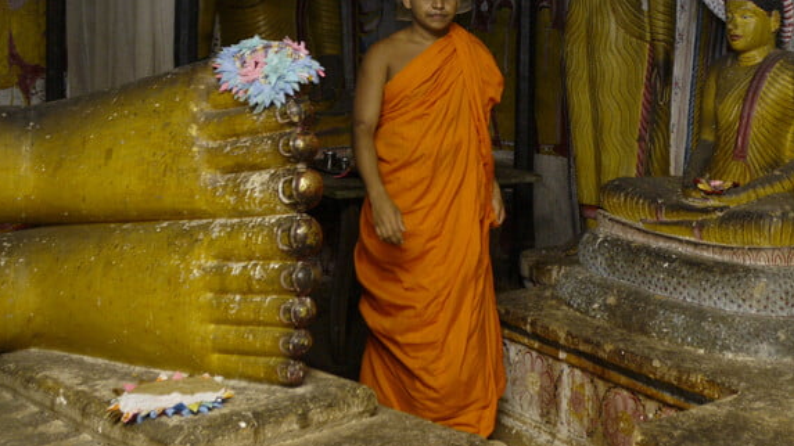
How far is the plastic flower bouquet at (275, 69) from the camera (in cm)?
251.2
